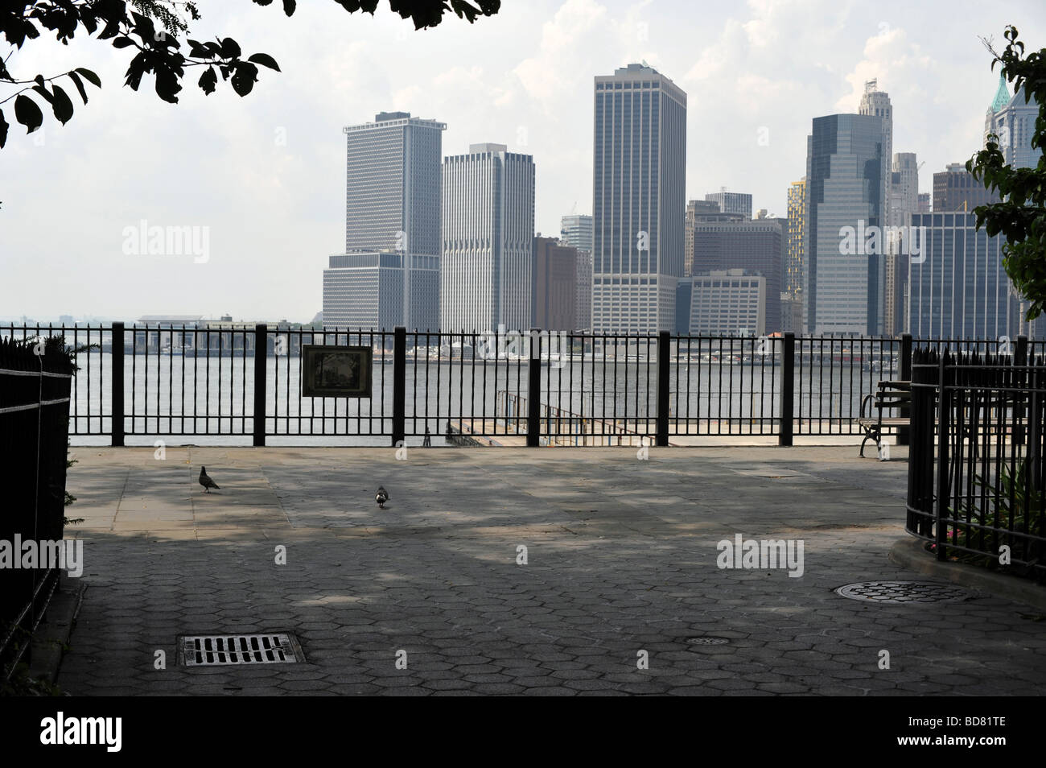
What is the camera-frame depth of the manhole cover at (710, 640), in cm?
591.0
